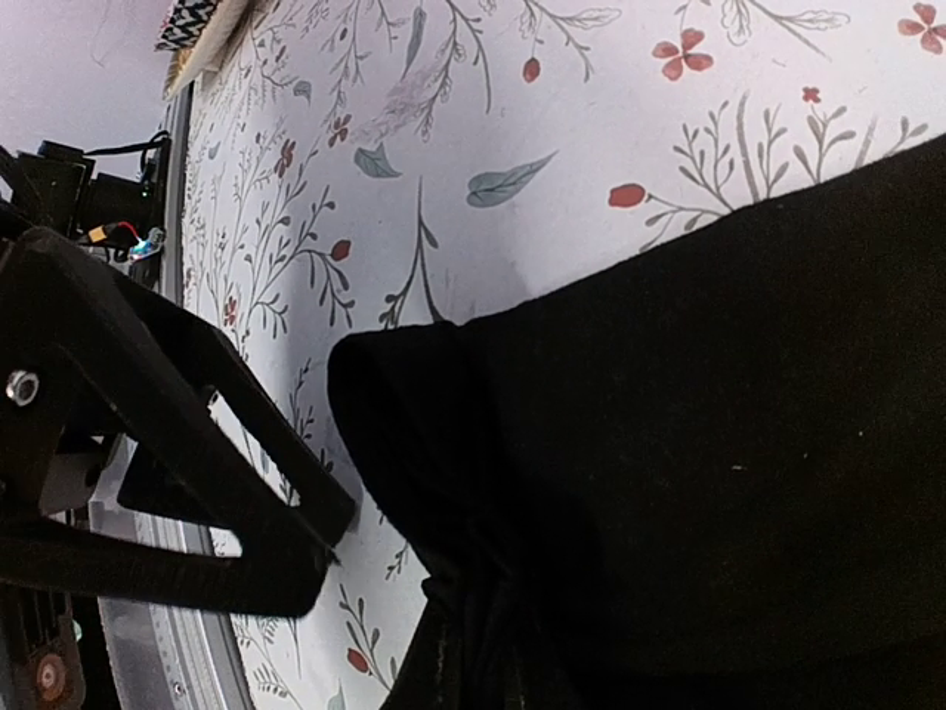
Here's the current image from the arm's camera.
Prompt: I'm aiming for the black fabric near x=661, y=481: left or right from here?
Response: Right

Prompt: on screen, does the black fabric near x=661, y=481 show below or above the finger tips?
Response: Above

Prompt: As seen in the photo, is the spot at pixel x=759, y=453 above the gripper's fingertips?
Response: Yes

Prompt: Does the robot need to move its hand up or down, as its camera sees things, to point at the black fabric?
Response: Up

